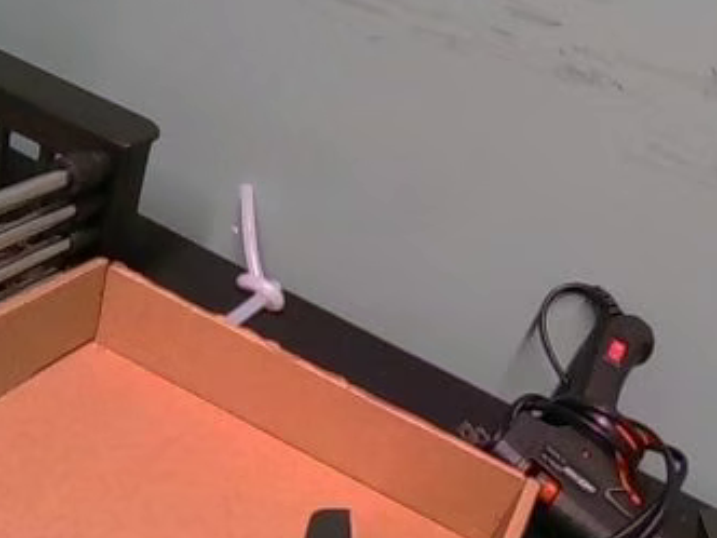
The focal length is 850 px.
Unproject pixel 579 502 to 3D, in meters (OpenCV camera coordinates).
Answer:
(0.087, 0.093, 0.326)

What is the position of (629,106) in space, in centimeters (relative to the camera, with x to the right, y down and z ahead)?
(11.8, -7.1, 36.0)

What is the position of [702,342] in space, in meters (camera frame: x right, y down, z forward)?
(0.161, 0.034, 0.379)

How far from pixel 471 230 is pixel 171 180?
172 millimetres

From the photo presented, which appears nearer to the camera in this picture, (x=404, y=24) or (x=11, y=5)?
(x=404, y=24)

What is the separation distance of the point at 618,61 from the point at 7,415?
279mm

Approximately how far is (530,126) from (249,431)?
0.18 metres

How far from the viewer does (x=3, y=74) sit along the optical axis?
0.38 m

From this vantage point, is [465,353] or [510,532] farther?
[465,353]

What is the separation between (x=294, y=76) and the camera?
0.43 meters

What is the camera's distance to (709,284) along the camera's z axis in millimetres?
369

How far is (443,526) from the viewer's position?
338 mm

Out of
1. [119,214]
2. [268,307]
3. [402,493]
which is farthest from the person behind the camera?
[268,307]

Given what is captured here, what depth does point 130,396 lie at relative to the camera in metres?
0.36

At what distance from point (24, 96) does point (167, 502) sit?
0.17 m

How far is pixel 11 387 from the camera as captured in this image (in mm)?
344

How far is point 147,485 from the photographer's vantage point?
1.053ft

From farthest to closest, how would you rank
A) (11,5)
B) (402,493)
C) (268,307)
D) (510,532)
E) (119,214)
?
(11,5) > (268,307) > (119,214) > (402,493) > (510,532)

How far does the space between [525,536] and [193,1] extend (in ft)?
0.99

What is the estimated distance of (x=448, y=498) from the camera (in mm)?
333

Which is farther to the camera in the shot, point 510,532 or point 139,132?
point 139,132

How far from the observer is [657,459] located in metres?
0.40

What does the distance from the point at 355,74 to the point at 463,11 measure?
2.46 inches
